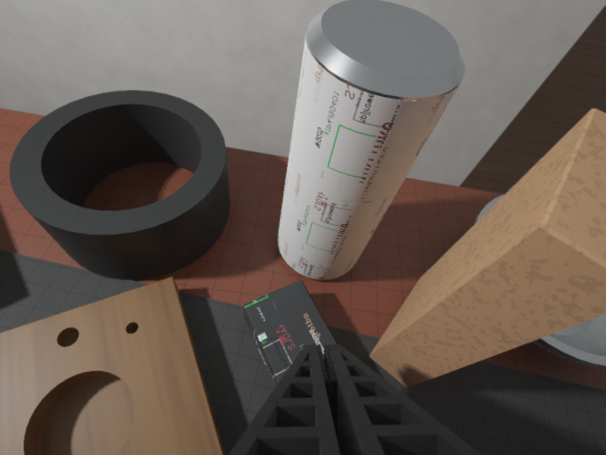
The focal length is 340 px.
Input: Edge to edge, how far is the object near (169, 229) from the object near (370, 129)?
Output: Roughly 3.4 cm.
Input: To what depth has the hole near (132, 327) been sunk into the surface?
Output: Roughly 1.0 cm.
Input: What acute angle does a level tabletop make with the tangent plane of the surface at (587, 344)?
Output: Roughly 37 degrees.
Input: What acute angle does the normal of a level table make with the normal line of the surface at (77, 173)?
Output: Roughly 90 degrees.
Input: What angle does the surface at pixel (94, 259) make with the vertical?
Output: Roughly 0 degrees.
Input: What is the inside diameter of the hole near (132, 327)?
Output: Roughly 0.6 cm.
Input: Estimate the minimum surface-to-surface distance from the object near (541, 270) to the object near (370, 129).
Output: Roughly 3.6 cm.
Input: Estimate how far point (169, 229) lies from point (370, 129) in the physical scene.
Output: Roughly 10.6 cm.
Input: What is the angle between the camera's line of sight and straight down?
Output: Roughly 34 degrees.
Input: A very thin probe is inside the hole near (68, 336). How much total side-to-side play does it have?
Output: Roughly 0.9 cm.
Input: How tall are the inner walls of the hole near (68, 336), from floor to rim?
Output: Roughly 0.7 cm.
